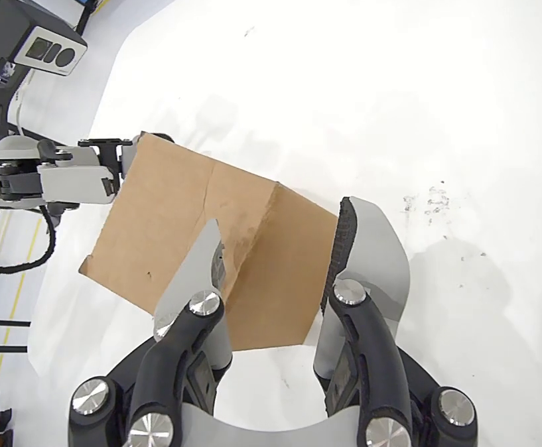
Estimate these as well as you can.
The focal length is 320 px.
The camera sees the carton wall near x=288, y=264 at a depth of 14.6 centimeters.
The distance separating the carton wall near x=288, y=264 and the point at x=184, y=276 is roughly 5.9 centimeters.
The estimated distance from the point at x=89, y=150 to the point at x=102, y=292 is 19.8 centimeters.
The point at x=316, y=107 is more remote from the camera than the point at x=320, y=426 by 17.5 centimeters.
The z-distance from the camera to the point at x=141, y=40 is 52.1 centimeters.
Measured from the camera, the closer of the point at x=19, y=314 and the point at x=102, y=292 is the point at x=102, y=292.
